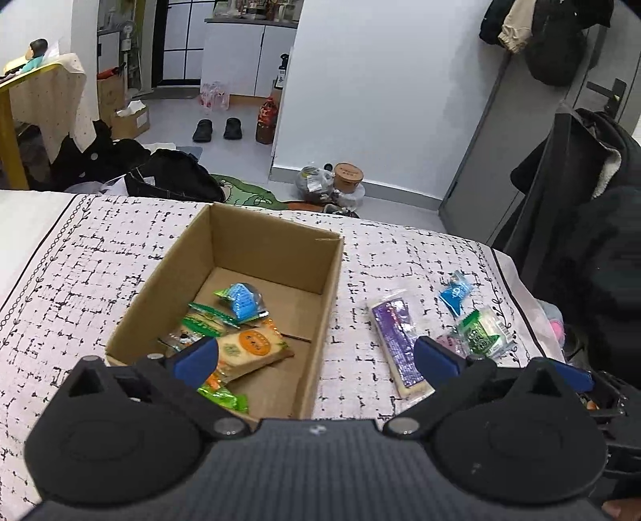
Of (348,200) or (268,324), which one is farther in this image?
(348,200)

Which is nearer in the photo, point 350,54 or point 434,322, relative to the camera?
point 434,322

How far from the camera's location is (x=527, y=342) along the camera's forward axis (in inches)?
14.38

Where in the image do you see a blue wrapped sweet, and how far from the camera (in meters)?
[242,301], 0.309 meters

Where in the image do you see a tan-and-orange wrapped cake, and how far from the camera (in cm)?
(252, 346), 26.9 cm

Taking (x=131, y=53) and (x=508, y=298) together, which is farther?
(x=131, y=53)

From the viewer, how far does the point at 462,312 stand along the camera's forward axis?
0.398m

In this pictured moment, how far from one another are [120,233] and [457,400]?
485 millimetres

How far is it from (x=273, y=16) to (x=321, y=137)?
1556 millimetres

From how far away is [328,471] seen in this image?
0.047 meters

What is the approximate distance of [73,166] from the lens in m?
0.964

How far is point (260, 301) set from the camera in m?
0.322

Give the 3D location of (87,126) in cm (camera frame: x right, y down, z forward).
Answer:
(-81.1, -49.8, 73.0)

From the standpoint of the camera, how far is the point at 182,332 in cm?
26.9

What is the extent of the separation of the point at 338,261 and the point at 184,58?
10.228 feet

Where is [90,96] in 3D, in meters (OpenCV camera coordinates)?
(-1.269, -0.956, 1.090)

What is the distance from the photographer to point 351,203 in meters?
1.342

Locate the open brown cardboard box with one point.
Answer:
(329, 280)

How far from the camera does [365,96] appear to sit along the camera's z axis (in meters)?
1.145

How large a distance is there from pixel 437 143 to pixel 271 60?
1551 millimetres
